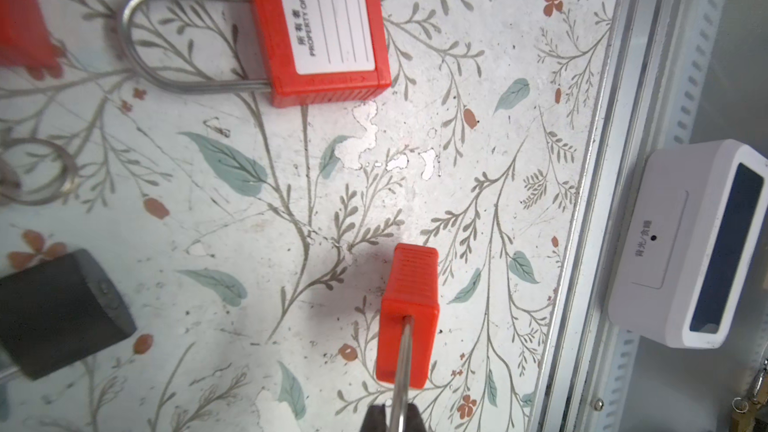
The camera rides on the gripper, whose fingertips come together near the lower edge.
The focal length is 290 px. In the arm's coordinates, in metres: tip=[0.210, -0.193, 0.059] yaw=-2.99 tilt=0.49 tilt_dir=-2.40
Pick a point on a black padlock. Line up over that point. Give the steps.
Black padlock: pixel (60, 307)
Going straight down, the gripper lands at: (339, 336)
Offset right in the picture ≈ -0.092 m
Offset up in the picture ≈ 0.033 m
Picture right, in the arm's axes = (cos(yaw), sin(yaw)) = (cos(-2.99), sin(-2.99)) = (-0.989, -0.151)
Picture up, in the arm's axes = (-sin(yaw), cos(yaw)) = (0.151, -0.989)
Move = offset right * picture right + offset up * picture up = -0.092 * (-0.989, -0.151) + 0.033 * (0.151, -0.989) = (0.096, -0.019) m
New position = tip + move = (0.210, -0.193) + (0.096, -0.019) = (0.306, -0.212) m
Distance to move = sqrt(0.096^2 + (-0.019)^2) = 0.098 m
Lined up before the move (within 0.02 m)? 0.098 >= 0.02, so no
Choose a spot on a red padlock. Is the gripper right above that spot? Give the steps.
Red padlock: pixel (321, 29)
Going straight down, the gripper lands at: (339, 336)
Offset right in the picture ≈ -0.008 m
Offset up in the picture ≈ 0.120 m
Picture right, in the arm's axes = (cos(yaw), sin(yaw)) = (cos(-2.99), sin(-2.99)) = (-0.989, -0.151)
Picture up, in the arm's axes = (-sin(yaw), cos(yaw)) = (0.151, -0.989)
Move = offset right * picture right + offset up * picture up = -0.008 * (-0.989, -0.151) + 0.120 * (0.151, -0.989) = (0.026, -0.117) m
New position = tip + move = (0.210, -0.193) + (0.026, -0.117) = (0.236, -0.310) m
Distance to move = sqrt(0.026^2 + (-0.117)^2) = 0.120 m
Lined up (within 0.02 m)? 0.120 >= 0.02, so no
